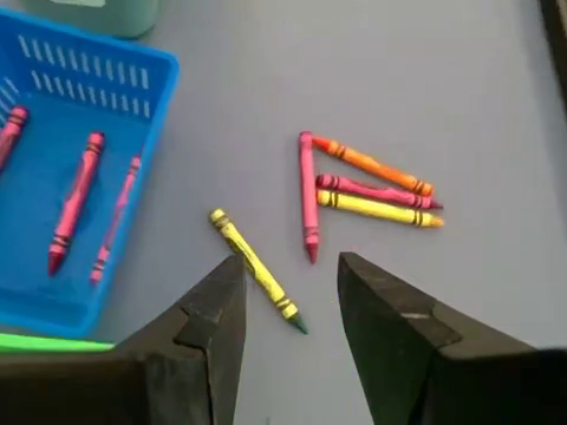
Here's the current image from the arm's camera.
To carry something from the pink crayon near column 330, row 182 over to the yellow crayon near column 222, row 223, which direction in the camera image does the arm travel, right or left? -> left
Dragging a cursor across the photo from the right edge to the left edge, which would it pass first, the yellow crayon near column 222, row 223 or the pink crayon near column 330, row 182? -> the pink crayon
